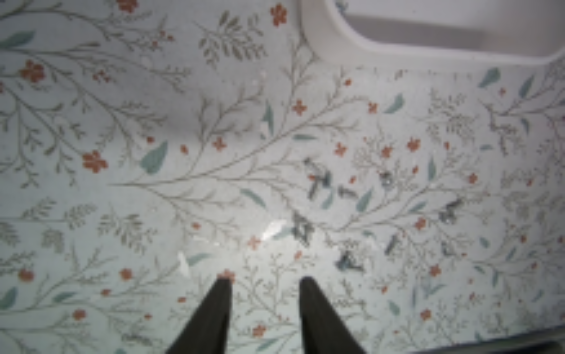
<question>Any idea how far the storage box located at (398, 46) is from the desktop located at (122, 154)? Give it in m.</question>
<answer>0.231</answer>
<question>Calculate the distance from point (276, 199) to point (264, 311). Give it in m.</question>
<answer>0.121</answer>
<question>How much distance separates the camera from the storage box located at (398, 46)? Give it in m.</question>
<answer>0.135</answer>
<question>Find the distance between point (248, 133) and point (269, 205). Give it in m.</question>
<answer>0.072</answer>
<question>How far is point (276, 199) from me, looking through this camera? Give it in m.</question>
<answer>0.208</answer>
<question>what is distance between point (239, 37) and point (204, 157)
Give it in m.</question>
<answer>0.106</answer>
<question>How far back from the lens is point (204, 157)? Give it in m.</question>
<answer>0.189</answer>
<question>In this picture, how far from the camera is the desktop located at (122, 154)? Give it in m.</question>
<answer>0.176</answer>
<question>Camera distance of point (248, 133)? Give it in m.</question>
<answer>0.193</answer>
